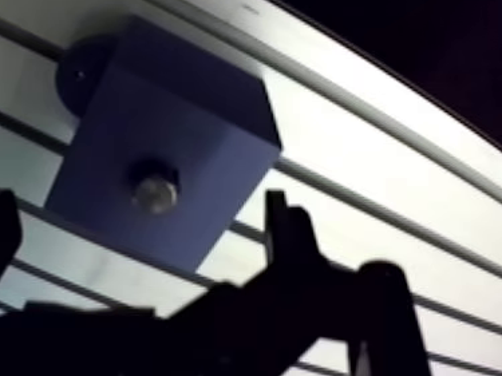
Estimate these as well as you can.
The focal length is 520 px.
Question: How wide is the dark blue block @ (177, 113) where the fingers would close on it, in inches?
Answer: 2.9 inches

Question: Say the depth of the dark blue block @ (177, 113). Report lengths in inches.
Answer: 7.5 inches

